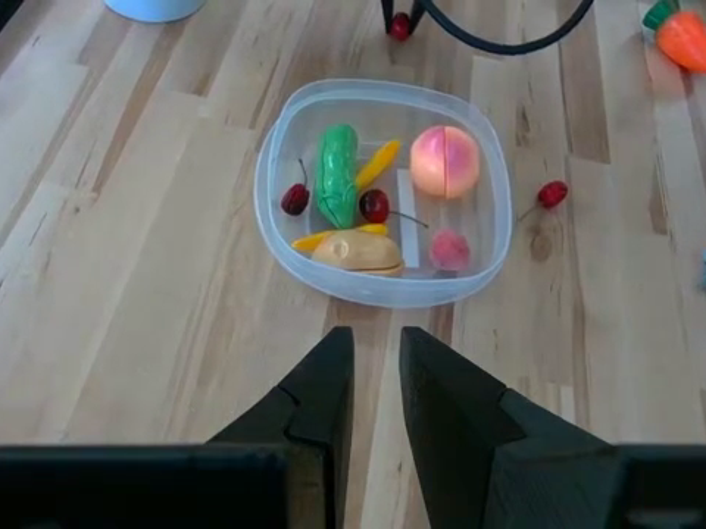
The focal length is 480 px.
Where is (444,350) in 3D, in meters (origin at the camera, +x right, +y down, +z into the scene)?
(0.018, 0.017, 0.092)

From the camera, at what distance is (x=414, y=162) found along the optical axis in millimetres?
348

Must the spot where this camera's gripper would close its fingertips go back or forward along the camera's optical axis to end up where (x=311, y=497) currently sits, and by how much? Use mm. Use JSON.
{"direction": "back", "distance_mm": 68}

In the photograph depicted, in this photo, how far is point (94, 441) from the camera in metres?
0.265

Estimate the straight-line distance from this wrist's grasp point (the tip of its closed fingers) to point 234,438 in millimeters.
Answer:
56

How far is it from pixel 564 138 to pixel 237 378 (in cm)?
34.6

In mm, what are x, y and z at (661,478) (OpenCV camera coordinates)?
(23, 16, 36)

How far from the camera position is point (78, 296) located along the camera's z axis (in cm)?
30.0

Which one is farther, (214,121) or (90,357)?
(214,121)

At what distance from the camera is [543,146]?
42.1cm

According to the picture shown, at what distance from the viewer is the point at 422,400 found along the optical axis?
0.283 feet

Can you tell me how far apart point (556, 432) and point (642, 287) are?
1.194ft

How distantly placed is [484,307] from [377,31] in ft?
0.948

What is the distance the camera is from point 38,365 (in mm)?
278

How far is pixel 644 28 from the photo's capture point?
527mm

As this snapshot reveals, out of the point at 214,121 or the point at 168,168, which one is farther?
the point at 214,121

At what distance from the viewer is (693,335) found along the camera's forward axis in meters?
0.355

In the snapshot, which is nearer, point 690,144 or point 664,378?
point 664,378

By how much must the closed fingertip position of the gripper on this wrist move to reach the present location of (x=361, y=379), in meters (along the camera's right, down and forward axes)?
(-0.003, 0.053, 0.194)

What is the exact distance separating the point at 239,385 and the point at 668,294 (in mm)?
327

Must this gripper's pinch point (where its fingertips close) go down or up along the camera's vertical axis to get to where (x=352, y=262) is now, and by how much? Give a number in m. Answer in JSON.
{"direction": "up", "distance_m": 0.022}

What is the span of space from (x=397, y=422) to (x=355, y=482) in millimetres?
44

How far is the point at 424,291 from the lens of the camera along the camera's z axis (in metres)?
0.291

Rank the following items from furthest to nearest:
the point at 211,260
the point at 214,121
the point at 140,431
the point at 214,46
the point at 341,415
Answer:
the point at 214,46 > the point at 214,121 > the point at 211,260 > the point at 140,431 > the point at 341,415

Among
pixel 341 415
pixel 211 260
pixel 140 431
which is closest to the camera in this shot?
pixel 341 415

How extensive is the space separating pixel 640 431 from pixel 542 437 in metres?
0.318

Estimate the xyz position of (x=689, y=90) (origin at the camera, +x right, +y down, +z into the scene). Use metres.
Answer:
(0.342, -0.177, 0.490)
